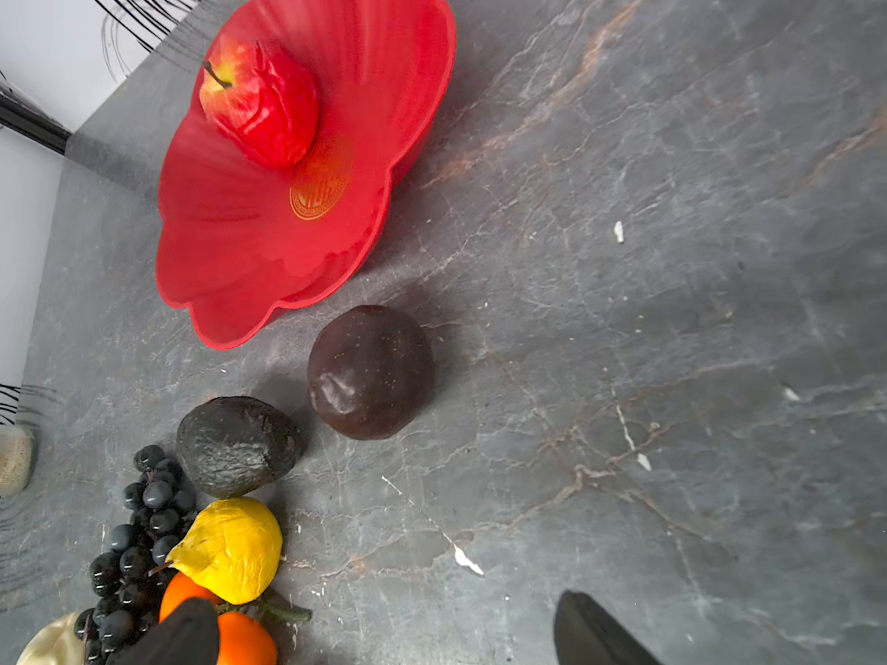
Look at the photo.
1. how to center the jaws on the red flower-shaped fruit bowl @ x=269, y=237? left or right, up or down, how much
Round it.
Translate 8 cm to the left and 3 cm up.
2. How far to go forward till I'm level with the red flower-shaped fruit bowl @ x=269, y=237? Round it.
Roughly 27 cm ahead of the tips.
